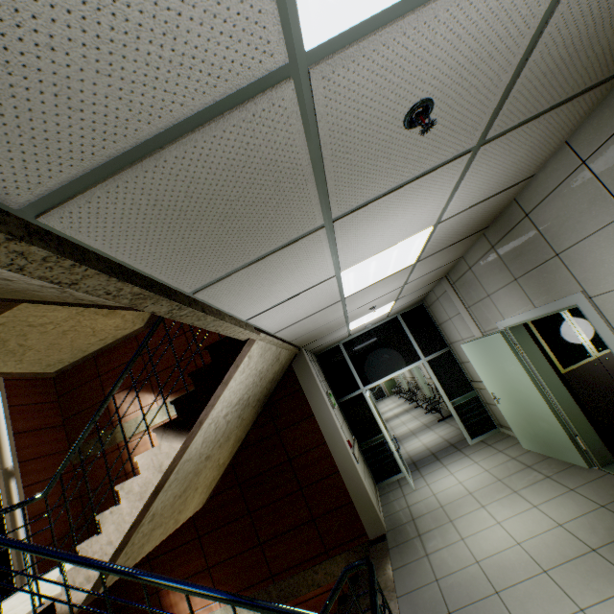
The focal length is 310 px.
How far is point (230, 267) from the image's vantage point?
185 cm

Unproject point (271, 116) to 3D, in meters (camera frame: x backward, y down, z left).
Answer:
(-1.04, -0.65, 0.12)

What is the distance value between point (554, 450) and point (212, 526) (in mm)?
5671

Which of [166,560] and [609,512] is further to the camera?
[166,560]

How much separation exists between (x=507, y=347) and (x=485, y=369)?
105cm

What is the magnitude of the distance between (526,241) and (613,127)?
139cm

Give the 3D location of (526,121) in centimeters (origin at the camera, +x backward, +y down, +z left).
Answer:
(-186, -112, -132)

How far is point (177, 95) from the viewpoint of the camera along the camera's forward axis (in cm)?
85

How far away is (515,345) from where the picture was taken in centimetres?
445

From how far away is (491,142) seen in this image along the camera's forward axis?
1875 mm

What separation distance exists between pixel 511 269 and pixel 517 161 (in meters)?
1.82

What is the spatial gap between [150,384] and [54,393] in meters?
2.10

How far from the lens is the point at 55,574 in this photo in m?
4.33

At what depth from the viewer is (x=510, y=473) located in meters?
4.88

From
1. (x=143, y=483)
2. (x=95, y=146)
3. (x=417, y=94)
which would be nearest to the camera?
(x=95, y=146)

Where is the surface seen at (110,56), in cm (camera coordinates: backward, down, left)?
(-71, -58, 45)

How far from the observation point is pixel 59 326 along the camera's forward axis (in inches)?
192

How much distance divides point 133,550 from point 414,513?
4120 millimetres

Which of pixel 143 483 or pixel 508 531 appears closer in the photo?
pixel 143 483

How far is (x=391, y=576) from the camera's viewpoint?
3883 mm

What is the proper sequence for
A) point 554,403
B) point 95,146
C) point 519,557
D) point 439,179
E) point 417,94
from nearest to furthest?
point 95,146 → point 417,94 → point 439,179 → point 519,557 → point 554,403

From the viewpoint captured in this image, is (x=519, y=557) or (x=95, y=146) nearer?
(x=95, y=146)

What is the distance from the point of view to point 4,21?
0.59 metres
